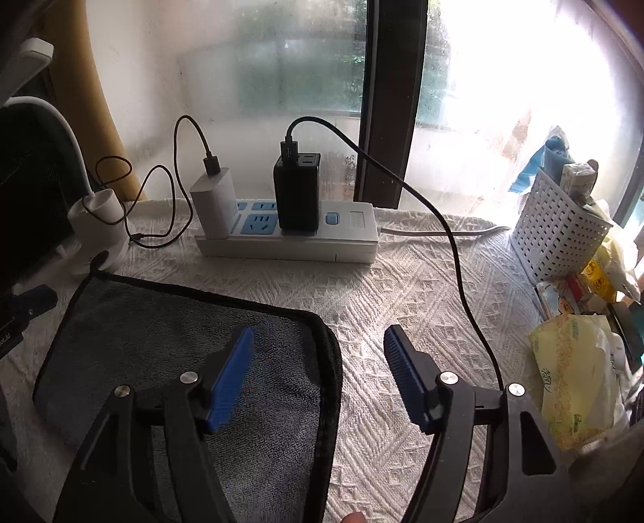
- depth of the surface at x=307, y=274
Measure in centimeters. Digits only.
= 23.2
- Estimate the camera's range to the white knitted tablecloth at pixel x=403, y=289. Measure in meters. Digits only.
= 0.219
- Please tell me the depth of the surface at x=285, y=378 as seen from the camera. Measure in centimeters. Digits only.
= 15.7
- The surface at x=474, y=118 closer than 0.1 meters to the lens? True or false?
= False.
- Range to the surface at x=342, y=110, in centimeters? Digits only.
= 33.7
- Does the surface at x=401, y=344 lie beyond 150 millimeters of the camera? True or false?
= False.
